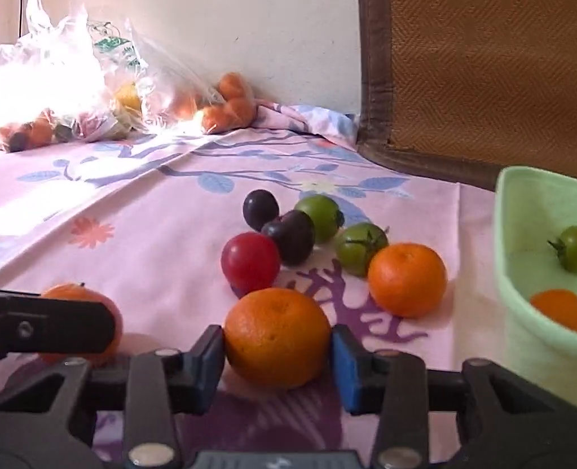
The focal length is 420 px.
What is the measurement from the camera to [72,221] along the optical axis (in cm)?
24.7

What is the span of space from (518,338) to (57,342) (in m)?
0.16

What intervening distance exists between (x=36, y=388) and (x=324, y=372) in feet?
0.36

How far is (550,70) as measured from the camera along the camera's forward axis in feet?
1.12

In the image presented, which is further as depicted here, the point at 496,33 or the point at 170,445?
the point at 496,33

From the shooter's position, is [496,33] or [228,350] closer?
[228,350]

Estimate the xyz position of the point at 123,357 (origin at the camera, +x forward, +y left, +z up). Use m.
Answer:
(0.159, 0.068, -0.051)

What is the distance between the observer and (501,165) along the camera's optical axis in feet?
1.19

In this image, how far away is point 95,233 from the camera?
24.6 centimetres

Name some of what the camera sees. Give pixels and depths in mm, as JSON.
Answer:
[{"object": "brown woven mat", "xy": [516, 37], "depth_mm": 345}, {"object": "green basket", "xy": [567, 381], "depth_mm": 116}, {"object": "red tomato", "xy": [249, 262], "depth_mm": 194}]

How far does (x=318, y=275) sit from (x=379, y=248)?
0.112 ft

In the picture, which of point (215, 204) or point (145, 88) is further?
point (145, 88)

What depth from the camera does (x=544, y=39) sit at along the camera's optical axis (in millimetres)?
332

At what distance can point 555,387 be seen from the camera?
4.79 inches

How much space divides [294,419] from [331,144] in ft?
1.13

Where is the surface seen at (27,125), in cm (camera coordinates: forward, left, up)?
(39.7, 29.2, 12.3)

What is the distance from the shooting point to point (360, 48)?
1.416 feet

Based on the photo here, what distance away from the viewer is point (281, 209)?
28.1 cm
